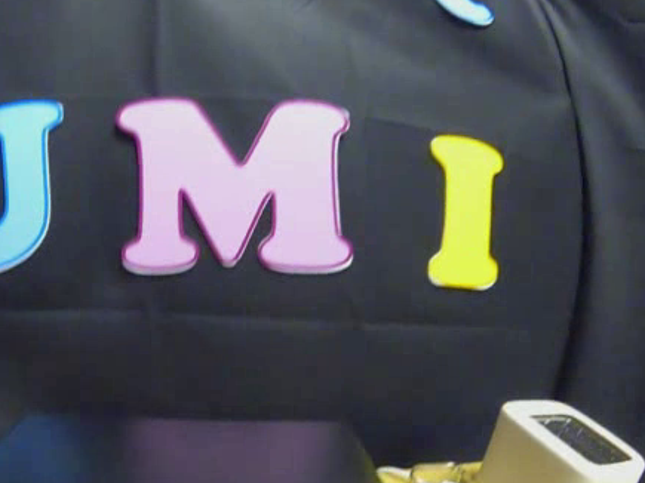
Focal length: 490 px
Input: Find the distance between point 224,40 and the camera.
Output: 810 millimetres
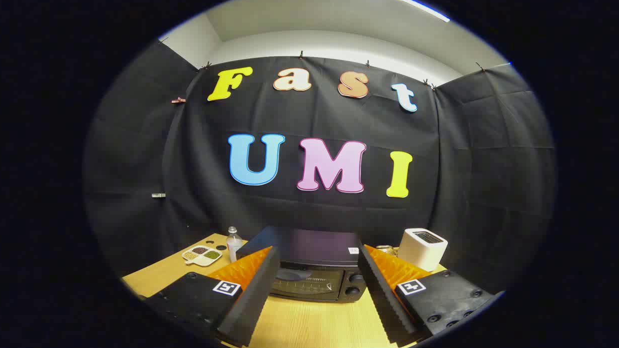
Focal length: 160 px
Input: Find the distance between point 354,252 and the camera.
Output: 370 millimetres
